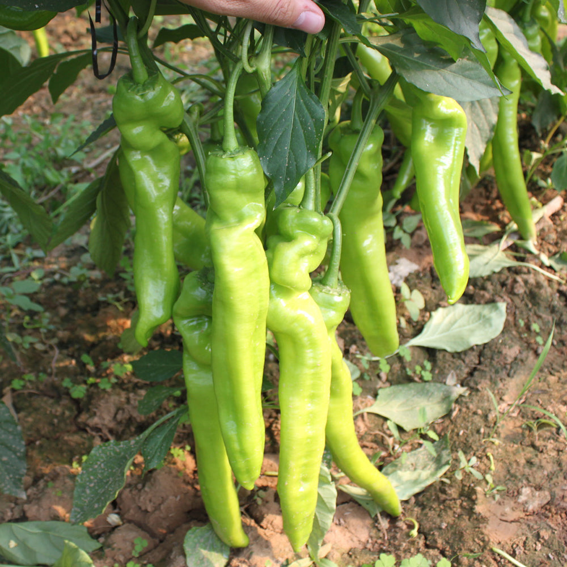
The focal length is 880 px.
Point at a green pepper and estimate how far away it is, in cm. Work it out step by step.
Location: (239, 295)
Edge pixels: (239, 63), (249, 489)
Span in the image = √((249 − 239)² + (489 − 63)²) = 426 px
Actual span ≈ 22.2 cm
Distance = focal length × actual span / span in the image = 880 × 22.2 / 426 = 45.9 cm
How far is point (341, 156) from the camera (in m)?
0.551
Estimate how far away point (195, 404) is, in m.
0.536
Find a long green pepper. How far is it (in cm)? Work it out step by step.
Location: (148, 183)
Edge pixels: (132, 17), (146, 344)
Span in the image = √((146 − 132)² + (344 − 17)²) = 327 px
Actual span ≈ 18.4 cm
Distance = focal length × actual span / span in the image = 880 × 18.4 / 327 = 49.5 cm
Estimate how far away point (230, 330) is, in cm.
46.3
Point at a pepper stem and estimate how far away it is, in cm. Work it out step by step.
Location: (362, 139)
Edge pixels: (333, 212), (393, 70)
Span in the image = √((393 − 333)² + (212 − 70)²) = 154 px
Actual span ≈ 9.1 cm
Distance = focal length × actual span / span in the image = 880 × 9.1 / 154 = 52.0 cm
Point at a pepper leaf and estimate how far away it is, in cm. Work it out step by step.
Location: (289, 132)
Edge pixels: (281, 202), (298, 59)
Span in the image = √((298 − 281)² + (202 − 59)²) = 144 px
Actual span ≈ 7.6 cm
Distance = focal length × actual span / span in the image = 880 × 7.6 / 144 = 46.4 cm
